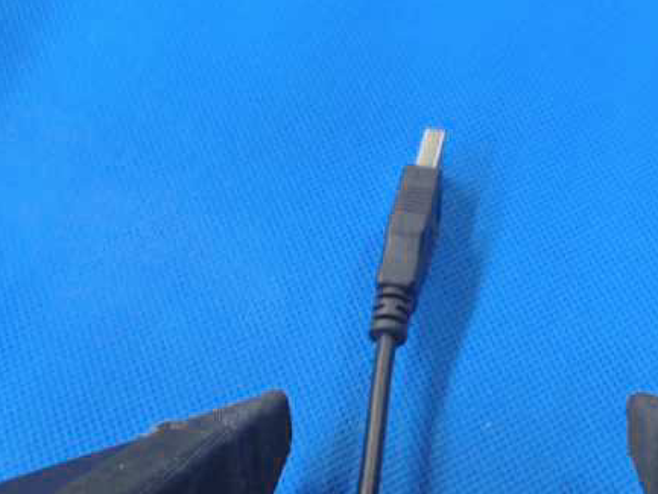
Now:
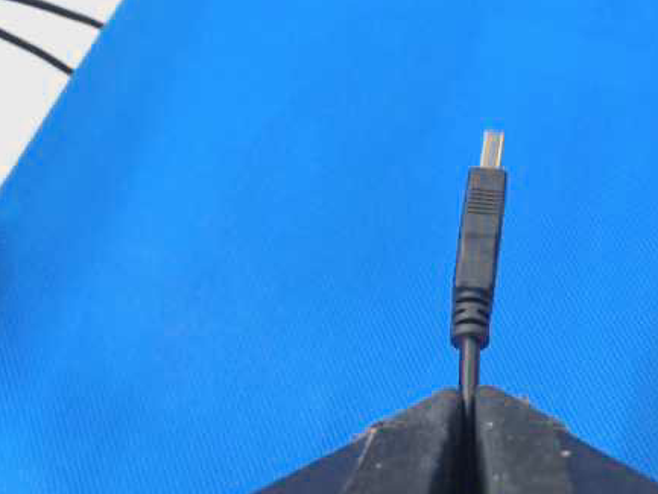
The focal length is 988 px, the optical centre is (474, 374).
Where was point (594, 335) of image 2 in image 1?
[617, 215]
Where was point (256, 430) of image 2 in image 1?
[183, 325]
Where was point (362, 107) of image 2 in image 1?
out of view
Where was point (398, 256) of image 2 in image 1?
[371, 121]
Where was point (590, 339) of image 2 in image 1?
[611, 220]
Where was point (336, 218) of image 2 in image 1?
[294, 77]
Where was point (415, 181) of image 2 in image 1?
[392, 38]
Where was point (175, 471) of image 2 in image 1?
[76, 374]
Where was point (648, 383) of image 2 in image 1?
out of view
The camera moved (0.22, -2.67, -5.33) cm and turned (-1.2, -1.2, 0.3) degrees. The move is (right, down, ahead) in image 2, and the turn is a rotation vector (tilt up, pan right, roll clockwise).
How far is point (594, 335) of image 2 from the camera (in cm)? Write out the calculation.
Same point in image 1: (617, 215)
Lens distortion: small
Corrected for the turn = (617, 215) rotated by (1.2, 1.2, -0.3) degrees = (638, 192)
Shift in y = 192 - 335 = -143 px
Pixels from centre = 192 - 374 = -182 px
Depth = (focal length * move down - pixels from centre * move ahead) / shift = (988 * (-2.67) - (-182) * (-5.33)) / (-143) = (-2637.96 - 970.06) / (-143) = -3608.02 / (-143) = 25.2 cm
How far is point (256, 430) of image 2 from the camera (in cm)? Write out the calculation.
Same point in image 1: (183, 325)
Lens distortion: small
Corrected for the turn = (183, 325) rotated by (1.2, 1.2, -0.3) degrees = (205, 306)
Shift in y = 306 - 430 = -124 px
Pixels from centre = 306 - 374 = -68 px
Depth = (focal length * move down - pixels from centre * move ahead) / shift = (988 * (-2.67) - (-68) * (-5.33)) / (-124) = (-2637.96 - 362.44) / (-124) = -3000.4 / (-124) = 24.2 cm
